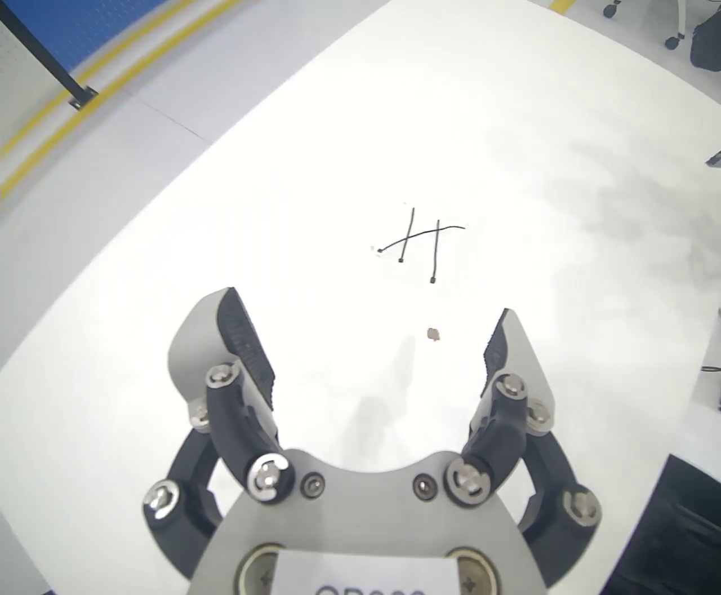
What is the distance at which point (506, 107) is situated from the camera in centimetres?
33.1

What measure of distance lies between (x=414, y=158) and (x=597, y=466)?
1.186 ft

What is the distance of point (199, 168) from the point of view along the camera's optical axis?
327 mm

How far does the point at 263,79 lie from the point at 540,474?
5.450 feet

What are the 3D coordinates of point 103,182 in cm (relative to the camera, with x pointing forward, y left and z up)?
(102.5, 106.9, 46.5)

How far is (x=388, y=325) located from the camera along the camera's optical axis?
264 mm

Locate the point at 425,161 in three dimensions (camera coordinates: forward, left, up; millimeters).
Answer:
(313, -69, 160)

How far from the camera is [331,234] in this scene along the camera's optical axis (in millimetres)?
293

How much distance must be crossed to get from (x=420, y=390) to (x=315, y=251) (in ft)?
0.577

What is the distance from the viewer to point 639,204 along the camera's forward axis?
0.952 ft

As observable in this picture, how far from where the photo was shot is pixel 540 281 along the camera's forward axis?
27.1 centimetres

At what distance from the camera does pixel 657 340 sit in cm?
25.0

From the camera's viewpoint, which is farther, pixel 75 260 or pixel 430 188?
pixel 75 260

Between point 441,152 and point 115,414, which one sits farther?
point 441,152

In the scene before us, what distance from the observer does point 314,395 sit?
0.817 ft

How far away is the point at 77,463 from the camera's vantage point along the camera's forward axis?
0.780 feet

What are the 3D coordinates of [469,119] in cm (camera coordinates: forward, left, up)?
(32.8, -12.8, 22.3)

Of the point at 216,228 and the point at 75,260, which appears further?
the point at 75,260

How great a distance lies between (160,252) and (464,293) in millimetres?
338

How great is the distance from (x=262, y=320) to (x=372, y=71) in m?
0.361

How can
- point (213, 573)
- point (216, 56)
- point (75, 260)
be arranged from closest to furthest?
point (213, 573) < point (75, 260) < point (216, 56)

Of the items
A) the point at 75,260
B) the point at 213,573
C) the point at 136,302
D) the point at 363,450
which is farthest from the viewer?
the point at 75,260

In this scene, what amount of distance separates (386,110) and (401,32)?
16.1 cm
